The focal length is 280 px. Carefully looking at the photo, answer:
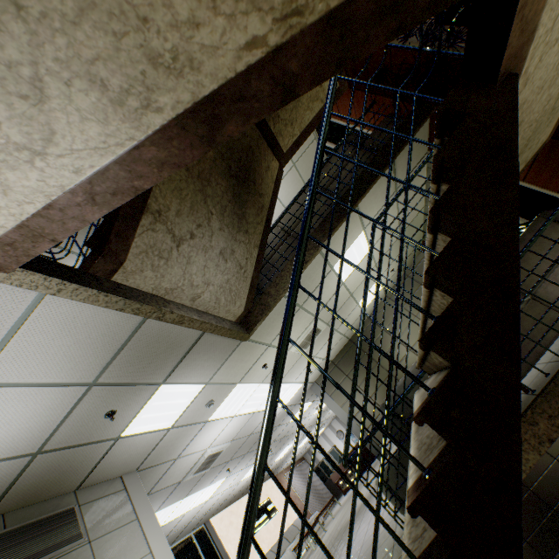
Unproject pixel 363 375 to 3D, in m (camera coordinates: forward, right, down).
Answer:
(9.35, 2.82, 3.20)

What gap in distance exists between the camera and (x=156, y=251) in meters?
3.09

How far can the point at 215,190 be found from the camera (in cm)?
387

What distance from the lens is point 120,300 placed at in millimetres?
2637

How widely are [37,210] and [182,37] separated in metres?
1.20

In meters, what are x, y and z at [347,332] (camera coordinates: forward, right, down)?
(9.15, 2.22, 1.73)

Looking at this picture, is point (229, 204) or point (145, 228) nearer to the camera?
point (145, 228)

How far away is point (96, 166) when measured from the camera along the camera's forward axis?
1.36 m

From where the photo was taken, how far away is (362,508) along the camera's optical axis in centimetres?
762

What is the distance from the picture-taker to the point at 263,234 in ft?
16.7

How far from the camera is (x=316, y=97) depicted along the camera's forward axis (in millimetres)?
5207

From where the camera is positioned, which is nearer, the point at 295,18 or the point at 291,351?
the point at 295,18

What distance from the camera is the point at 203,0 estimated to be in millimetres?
918

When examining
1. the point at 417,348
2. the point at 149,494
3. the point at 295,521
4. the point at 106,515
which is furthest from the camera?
the point at 295,521

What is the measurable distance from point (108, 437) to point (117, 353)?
5.25 ft

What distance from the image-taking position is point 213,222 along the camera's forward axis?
153 inches

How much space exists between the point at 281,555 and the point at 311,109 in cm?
1584

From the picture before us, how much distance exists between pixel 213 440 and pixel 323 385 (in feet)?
20.4

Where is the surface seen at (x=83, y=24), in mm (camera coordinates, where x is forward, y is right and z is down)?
(908, -637, -827)

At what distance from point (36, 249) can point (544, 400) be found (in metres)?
4.72

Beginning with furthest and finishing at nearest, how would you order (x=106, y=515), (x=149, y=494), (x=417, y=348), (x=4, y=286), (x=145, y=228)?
(x=417, y=348) > (x=149, y=494) > (x=106, y=515) > (x=145, y=228) > (x=4, y=286)

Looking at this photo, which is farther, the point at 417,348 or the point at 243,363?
the point at 417,348

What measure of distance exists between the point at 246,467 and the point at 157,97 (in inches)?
473
